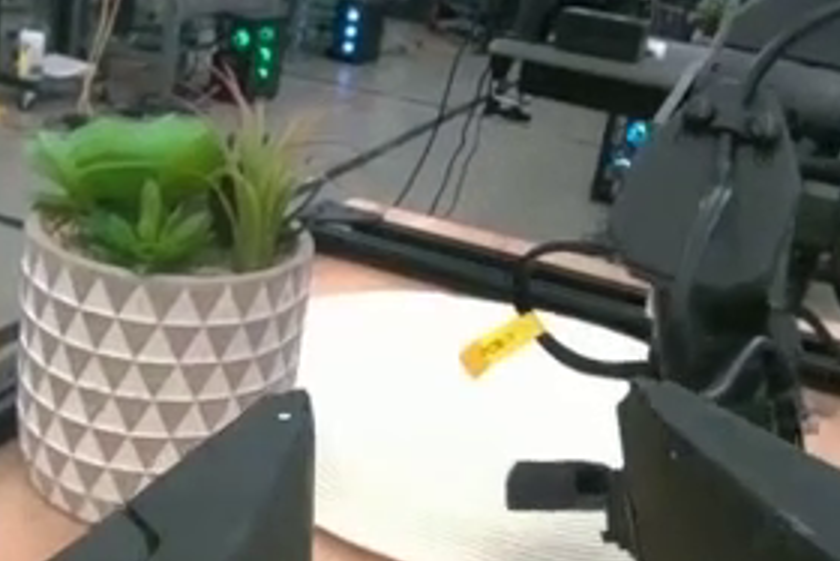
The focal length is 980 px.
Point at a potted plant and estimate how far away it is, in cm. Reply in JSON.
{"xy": [166, 244], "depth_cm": 40.0}
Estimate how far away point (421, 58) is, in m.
5.362
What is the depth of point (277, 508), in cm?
8.2
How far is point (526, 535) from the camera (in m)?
0.478
